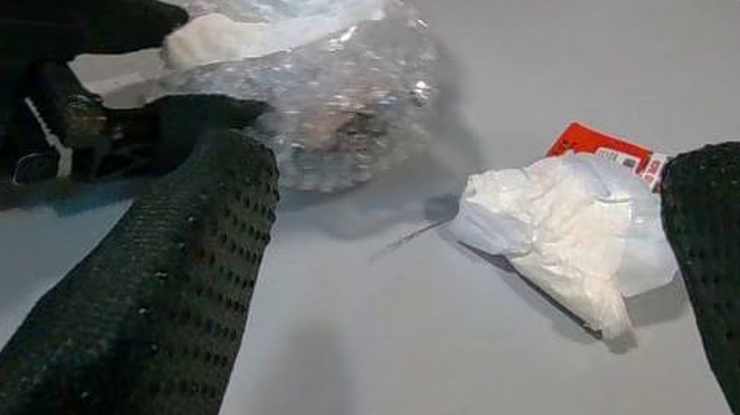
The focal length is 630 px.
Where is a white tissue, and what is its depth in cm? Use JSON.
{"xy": [574, 220], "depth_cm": 20.2}
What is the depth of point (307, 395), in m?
0.163
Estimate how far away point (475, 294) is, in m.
0.201
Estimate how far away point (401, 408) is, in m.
0.164
